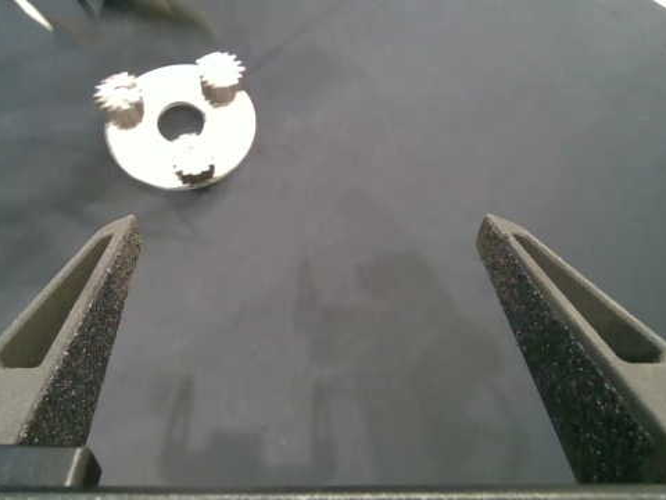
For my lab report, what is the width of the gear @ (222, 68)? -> 38 mm
